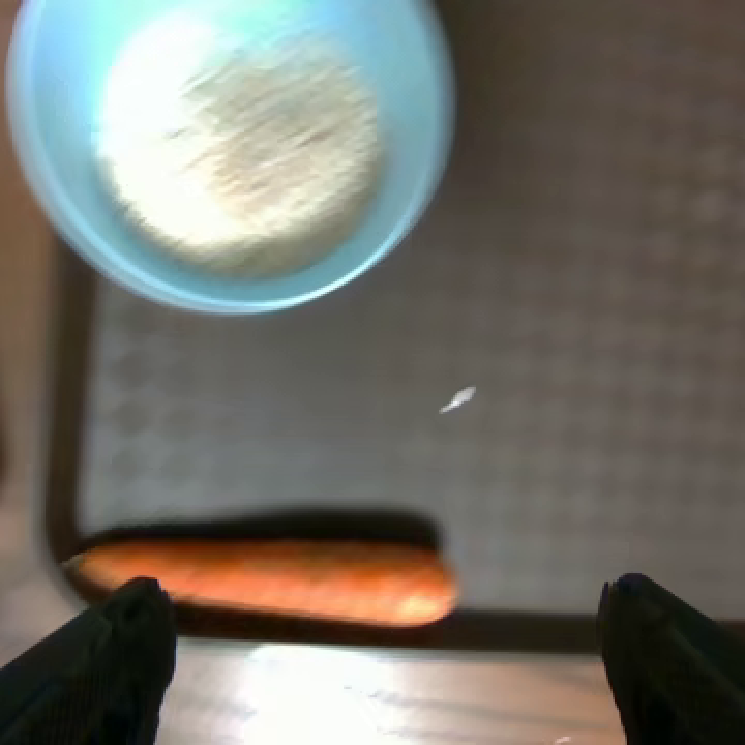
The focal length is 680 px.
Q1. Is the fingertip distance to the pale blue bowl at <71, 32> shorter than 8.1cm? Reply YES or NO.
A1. NO

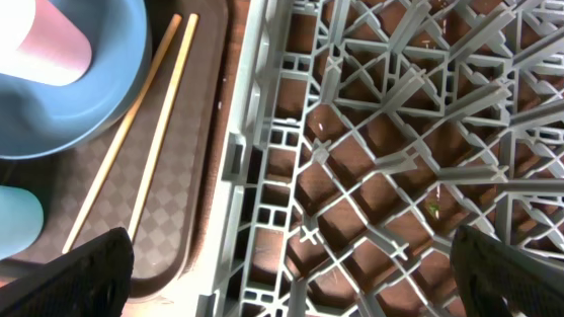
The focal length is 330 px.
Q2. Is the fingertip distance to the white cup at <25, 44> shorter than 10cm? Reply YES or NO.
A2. NO

